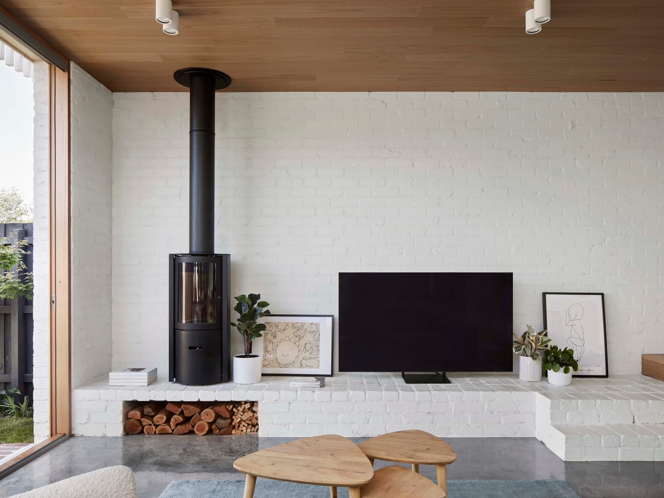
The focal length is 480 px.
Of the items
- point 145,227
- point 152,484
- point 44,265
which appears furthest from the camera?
point 145,227

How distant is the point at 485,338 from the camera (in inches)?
147

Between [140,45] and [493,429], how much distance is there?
11.8 ft

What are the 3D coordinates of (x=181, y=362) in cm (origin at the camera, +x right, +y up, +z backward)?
(-112, -84, -359)

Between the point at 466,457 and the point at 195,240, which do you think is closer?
the point at 466,457

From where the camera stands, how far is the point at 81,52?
3353mm

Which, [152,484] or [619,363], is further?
[619,363]

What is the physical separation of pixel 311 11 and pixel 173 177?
6.29 feet

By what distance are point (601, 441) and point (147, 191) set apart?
3.83 metres

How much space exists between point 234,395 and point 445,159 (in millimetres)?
2503

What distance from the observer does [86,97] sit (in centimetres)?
369

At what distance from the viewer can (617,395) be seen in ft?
11.0

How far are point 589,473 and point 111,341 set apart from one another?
142 inches

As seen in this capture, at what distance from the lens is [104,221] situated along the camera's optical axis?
3.91 meters

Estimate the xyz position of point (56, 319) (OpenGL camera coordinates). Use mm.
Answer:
(-1923, -491, -3396)

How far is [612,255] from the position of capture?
394 cm

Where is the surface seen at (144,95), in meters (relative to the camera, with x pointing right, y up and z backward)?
(-1.58, 1.29, -4.07)

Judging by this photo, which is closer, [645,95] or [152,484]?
[152,484]

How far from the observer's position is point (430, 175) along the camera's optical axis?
13.1 feet

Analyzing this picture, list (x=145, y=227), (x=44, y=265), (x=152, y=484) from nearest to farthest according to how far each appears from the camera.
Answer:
(x=152, y=484) → (x=44, y=265) → (x=145, y=227)

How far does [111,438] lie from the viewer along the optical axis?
345 centimetres

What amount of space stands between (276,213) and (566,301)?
250 centimetres

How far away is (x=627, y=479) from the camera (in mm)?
2758
